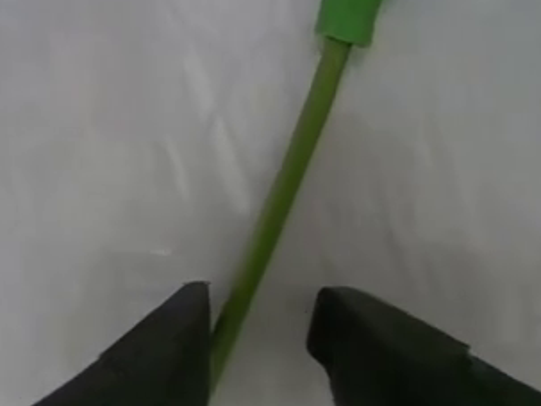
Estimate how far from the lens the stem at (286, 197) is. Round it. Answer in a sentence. It's 8 cm away.
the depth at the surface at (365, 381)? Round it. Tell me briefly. Maybe 8 cm.
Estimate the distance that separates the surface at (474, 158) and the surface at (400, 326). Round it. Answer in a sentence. It's about 3 cm.
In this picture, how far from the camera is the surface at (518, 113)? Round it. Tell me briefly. About 8 cm from the camera.
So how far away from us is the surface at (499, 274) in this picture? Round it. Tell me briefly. About 9 cm.
